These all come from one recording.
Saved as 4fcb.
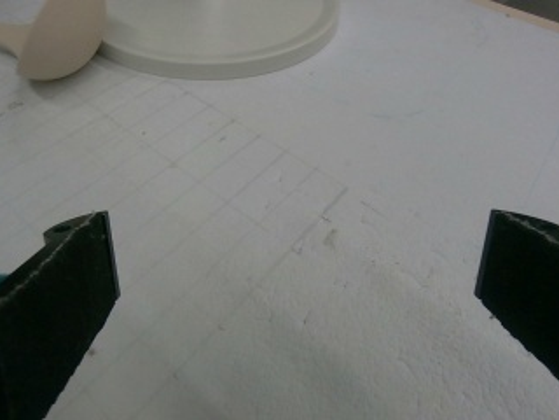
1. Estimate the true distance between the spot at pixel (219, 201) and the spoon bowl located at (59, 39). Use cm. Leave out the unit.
13.5
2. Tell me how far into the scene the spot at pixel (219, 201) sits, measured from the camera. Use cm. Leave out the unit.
18.2
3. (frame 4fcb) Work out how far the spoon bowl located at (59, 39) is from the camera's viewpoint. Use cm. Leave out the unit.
20.6
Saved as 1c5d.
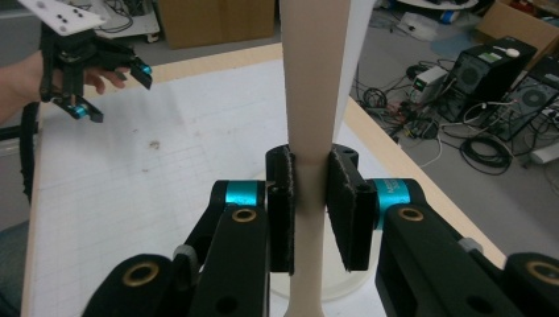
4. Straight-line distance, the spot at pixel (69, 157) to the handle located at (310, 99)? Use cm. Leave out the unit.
51.3
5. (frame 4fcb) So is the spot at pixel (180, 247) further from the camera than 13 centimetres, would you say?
yes
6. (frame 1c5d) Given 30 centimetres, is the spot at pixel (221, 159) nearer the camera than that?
no
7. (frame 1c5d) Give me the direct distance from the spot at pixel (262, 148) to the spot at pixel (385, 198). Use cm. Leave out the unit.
41.9
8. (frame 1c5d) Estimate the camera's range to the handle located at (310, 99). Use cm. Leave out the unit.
8.1
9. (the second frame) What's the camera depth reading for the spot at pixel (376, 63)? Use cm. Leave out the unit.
196.5
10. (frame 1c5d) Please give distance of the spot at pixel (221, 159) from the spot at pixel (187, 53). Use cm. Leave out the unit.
165.5
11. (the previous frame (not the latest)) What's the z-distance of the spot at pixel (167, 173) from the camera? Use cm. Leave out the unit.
19.1
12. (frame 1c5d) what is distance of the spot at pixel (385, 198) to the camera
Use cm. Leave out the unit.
7.8
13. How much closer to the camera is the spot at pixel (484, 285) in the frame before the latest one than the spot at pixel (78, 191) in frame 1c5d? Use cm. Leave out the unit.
32.5
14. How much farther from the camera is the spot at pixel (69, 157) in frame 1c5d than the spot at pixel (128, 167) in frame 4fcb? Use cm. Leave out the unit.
26.7
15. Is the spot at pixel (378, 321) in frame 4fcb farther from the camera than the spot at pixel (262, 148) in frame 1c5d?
no
